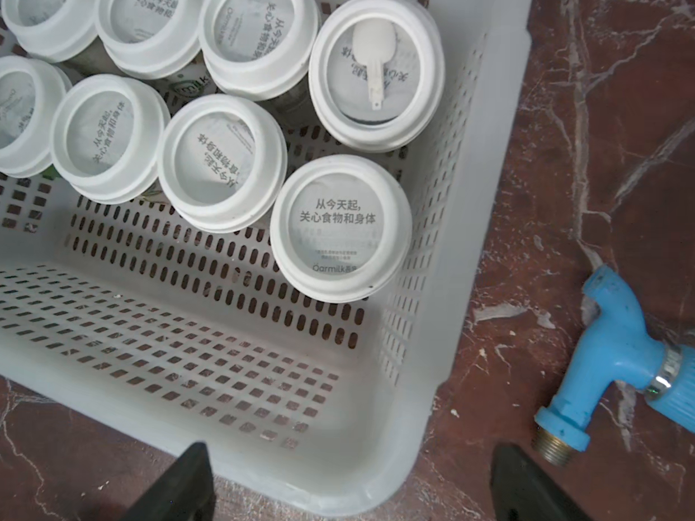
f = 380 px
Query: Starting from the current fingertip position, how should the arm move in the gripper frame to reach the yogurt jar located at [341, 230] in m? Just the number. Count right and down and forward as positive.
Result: -0.005, -0.009, +0.117
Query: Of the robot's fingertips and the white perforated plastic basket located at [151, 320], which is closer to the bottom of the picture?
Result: The robot's fingertips
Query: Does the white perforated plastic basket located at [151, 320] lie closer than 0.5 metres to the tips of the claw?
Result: Yes
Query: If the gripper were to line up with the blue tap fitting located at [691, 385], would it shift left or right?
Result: right
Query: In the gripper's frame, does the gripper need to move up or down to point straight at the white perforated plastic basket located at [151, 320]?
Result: down
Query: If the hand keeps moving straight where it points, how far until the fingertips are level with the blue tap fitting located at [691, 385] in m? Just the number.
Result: 0.081
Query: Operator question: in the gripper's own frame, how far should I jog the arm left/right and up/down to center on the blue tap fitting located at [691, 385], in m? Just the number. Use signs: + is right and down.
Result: +0.173, +0.056
